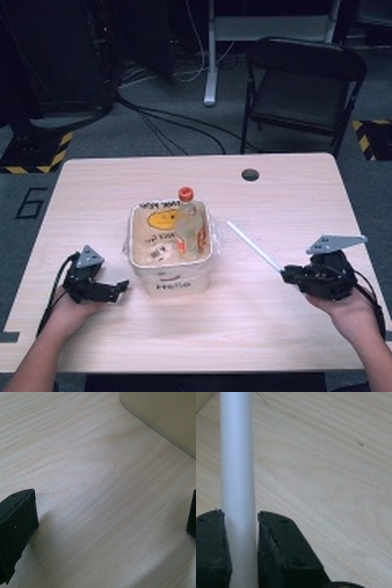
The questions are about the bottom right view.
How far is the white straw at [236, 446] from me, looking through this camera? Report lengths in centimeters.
11.4 cm.

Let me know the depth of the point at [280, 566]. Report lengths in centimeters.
7.8 cm.

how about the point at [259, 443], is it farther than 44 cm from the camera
No.

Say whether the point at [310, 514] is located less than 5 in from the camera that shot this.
No.

